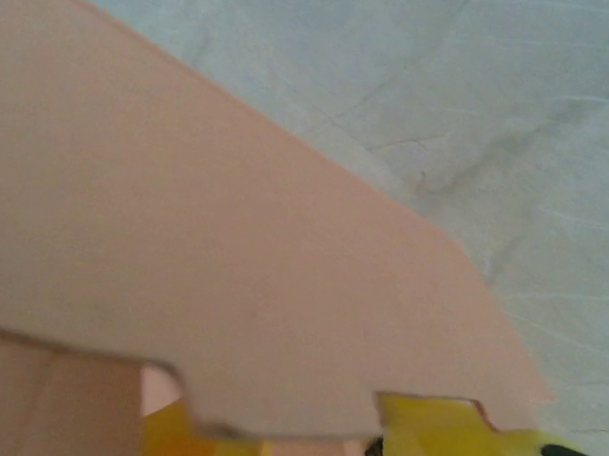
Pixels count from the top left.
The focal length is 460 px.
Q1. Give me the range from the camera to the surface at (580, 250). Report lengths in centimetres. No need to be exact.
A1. 14 centimeters.

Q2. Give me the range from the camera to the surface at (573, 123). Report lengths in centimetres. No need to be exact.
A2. 13 centimeters.

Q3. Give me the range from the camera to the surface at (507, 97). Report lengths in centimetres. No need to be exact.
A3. 14 centimeters.

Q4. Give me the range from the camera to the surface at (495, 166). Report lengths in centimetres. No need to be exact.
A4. 15 centimeters.

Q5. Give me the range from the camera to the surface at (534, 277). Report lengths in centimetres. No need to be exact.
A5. 15 centimeters.

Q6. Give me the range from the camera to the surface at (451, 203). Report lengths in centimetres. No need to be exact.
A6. 16 centimeters.

